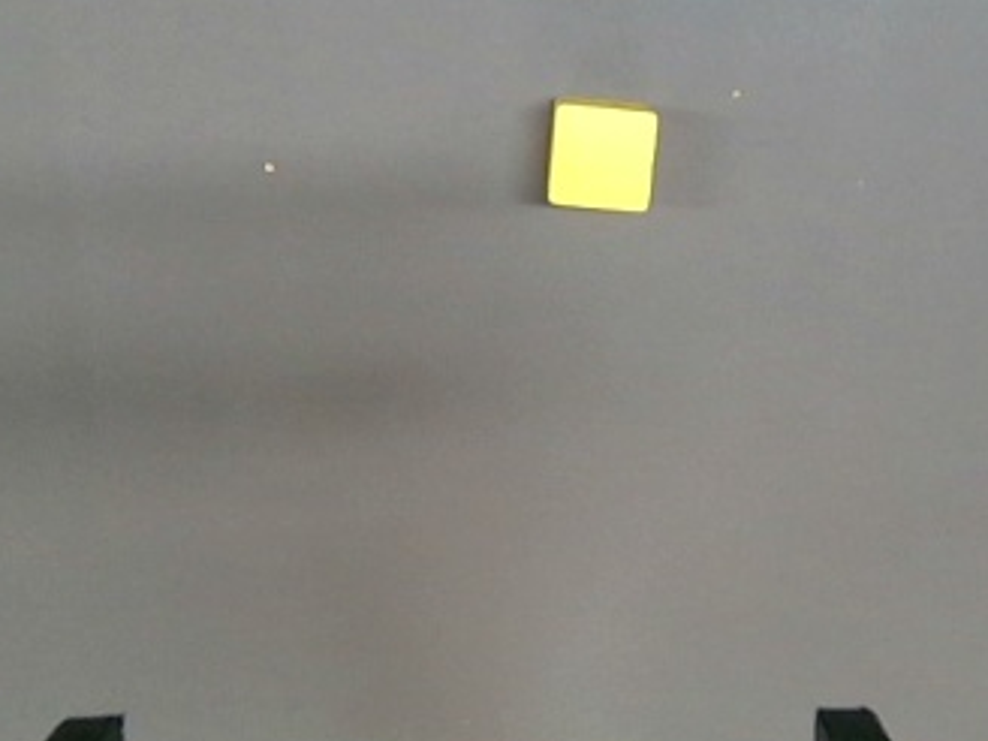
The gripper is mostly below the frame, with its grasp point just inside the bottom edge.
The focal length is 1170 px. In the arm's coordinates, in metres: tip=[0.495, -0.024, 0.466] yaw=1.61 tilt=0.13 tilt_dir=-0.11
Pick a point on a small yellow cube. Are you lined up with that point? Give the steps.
Small yellow cube: pixel (606, 140)
Spot straight below the gripper: (536, 206)
Error right in the picture ≈ 0.036 m
Error up in the picture ≈ 0.039 m
Picture right, in the arm's axes = (cos(yaw), sin(yaw)) = (cos(1.61), sin(1.61)) = (-0.039, 0.999)
Picture up, in the arm's axes = (-sin(yaw), cos(yaw)) = (-0.999, -0.039)
Move = error right × picture right + error up × picture up = 0.036 × (-0.039, 0.999) + 0.039 × (-0.999, -0.039) = (-0.040, 0.034) m
Goal = tip + move = (0.495, -0.024) + (-0.040, 0.034) = (0.455, 0.010) m
Distance to move = √((-0.040)² + 0.034²) = 0.052 m
Lined up (within 0.02 m)? 0.052 ≥ 0.02, so no
